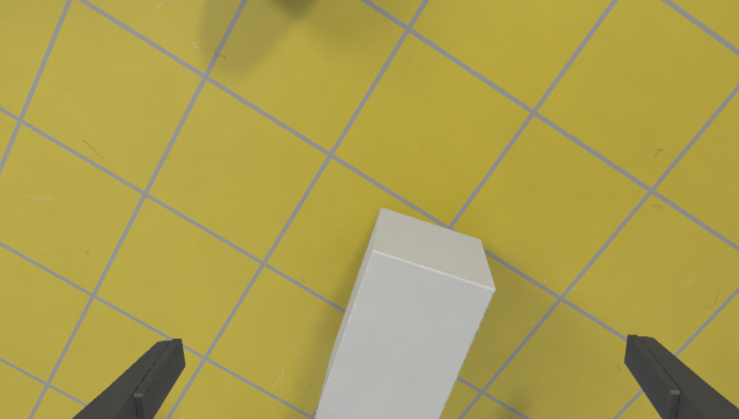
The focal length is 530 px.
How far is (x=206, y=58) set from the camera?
14.5 cm

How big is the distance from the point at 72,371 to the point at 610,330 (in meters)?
0.176

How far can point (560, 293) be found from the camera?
159mm

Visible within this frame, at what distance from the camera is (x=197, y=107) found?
0.150 meters

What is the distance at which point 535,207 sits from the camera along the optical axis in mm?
151

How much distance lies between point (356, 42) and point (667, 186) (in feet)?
0.312

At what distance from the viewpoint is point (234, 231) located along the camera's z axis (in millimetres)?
162

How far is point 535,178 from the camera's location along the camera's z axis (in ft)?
0.487

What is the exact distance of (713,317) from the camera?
0.158m

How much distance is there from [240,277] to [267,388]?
41 millimetres

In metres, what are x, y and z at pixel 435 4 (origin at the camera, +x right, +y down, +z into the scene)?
(0.017, -0.053, 0.136)

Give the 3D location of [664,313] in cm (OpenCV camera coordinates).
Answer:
(8.9, 3.1, 15.9)

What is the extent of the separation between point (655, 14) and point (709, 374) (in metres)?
0.110

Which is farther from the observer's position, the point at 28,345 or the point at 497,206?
the point at 28,345

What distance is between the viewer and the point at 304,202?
15.7 centimetres

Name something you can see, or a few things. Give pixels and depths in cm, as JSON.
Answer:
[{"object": "block", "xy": [405, 330], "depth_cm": 13.1}]
